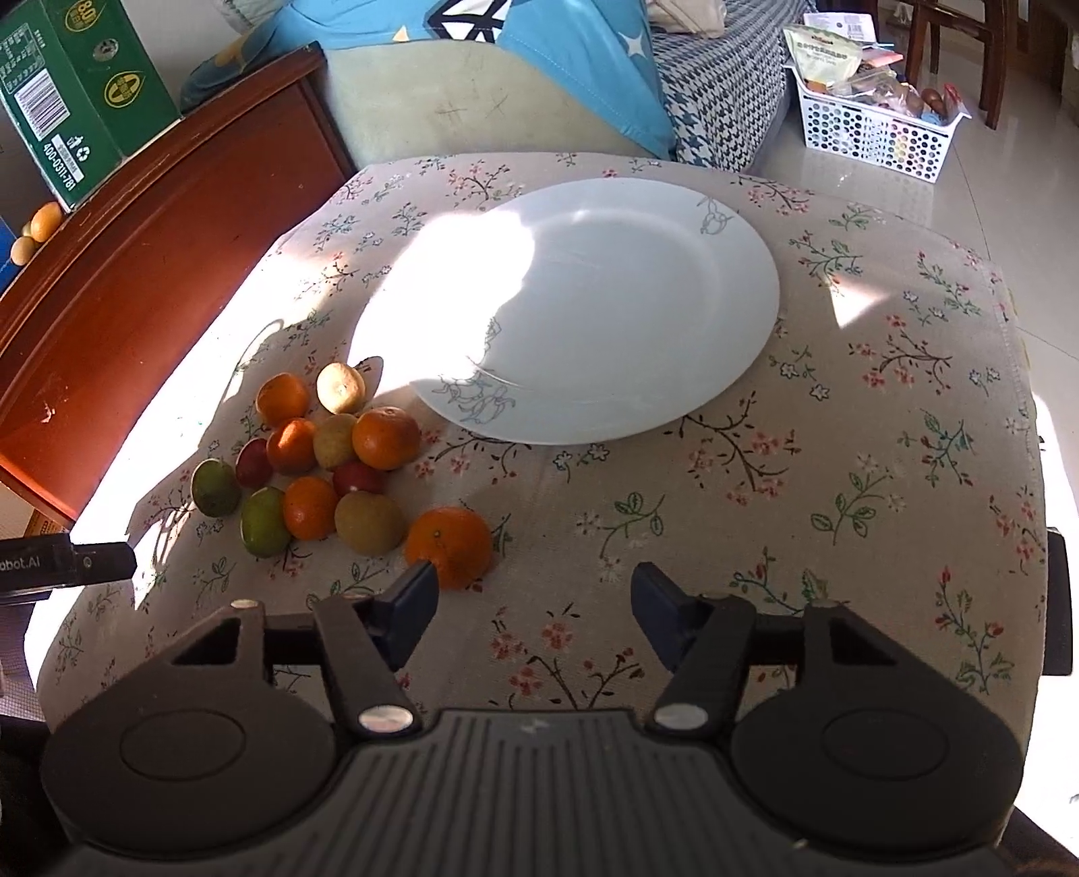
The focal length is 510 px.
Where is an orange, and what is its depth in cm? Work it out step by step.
Pixel: (447, 537)
Endpoints: (417, 518), (485, 570)
Apparent span = sqrt((485 - 417)**2 + (570 - 518)**2) = 86 px
Actual span ~ 3.2 cm
Distance = focal length * actual span / apparent span = 510 * 3.2 / 86 = 19.0 cm
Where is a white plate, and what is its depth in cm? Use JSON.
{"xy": [590, 309], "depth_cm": 24.5}
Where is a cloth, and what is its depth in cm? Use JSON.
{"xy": [867, 470], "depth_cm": 17.1}
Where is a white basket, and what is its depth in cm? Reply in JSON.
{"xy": [837, 126], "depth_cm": 76.3}
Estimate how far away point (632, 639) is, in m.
0.16
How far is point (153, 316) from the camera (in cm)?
31.7
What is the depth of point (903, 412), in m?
0.18
